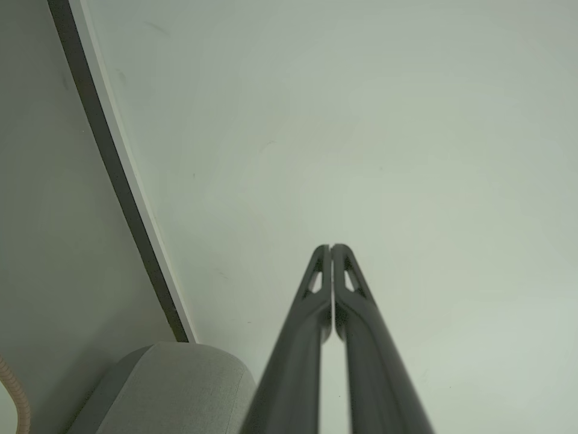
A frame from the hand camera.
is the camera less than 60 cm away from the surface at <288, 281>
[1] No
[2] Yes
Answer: 1
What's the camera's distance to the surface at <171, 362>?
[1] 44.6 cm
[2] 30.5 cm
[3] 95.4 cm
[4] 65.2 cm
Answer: 4
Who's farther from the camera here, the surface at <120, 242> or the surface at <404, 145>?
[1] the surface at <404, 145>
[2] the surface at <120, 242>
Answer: 2
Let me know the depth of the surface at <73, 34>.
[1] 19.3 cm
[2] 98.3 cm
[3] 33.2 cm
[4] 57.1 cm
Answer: 4
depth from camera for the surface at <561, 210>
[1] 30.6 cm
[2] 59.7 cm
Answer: 2
